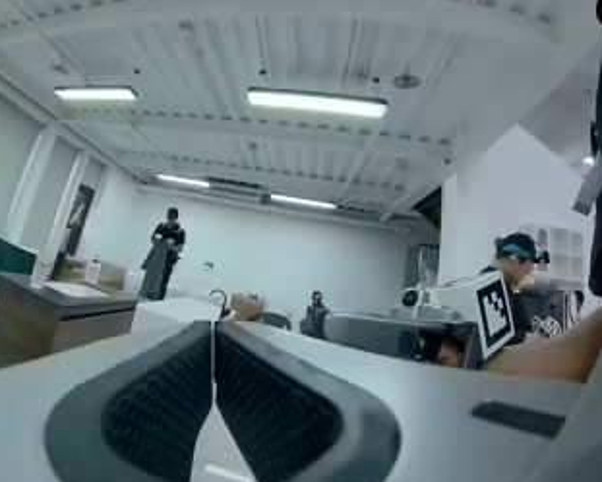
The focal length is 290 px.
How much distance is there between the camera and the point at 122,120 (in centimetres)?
329.5

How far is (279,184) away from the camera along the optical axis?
4773 millimetres

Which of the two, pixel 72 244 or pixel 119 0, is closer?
pixel 119 0

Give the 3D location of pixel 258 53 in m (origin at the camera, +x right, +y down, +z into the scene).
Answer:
(-0.285, -1.578, 2.152)

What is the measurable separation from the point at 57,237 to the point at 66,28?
3.701m

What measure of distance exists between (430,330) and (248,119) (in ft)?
11.510

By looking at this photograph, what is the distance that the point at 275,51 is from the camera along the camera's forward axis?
212.5 centimetres

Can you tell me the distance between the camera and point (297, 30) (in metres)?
1.882

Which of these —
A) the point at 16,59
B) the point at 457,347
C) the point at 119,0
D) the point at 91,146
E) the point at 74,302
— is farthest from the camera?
the point at 91,146

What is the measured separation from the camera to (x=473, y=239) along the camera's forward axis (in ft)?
10.026

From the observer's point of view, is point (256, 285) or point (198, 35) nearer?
point (198, 35)

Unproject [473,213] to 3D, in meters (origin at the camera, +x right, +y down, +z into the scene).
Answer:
(1.805, -0.222, 3.058)

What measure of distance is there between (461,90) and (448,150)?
41.36 inches

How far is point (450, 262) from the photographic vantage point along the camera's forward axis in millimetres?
3511

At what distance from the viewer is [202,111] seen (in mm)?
3216

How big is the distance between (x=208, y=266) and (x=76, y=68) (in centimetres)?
367.1

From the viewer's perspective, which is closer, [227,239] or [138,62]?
[138,62]

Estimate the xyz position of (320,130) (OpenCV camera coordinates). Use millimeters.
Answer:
(271, -1290, 3391)

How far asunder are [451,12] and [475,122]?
155.2cm

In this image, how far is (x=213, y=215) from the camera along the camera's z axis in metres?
4.899

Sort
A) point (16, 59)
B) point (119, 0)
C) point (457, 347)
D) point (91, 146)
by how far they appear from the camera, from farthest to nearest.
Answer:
point (91, 146) > point (16, 59) > point (119, 0) > point (457, 347)

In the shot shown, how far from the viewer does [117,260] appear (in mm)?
4510

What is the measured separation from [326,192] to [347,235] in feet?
2.745
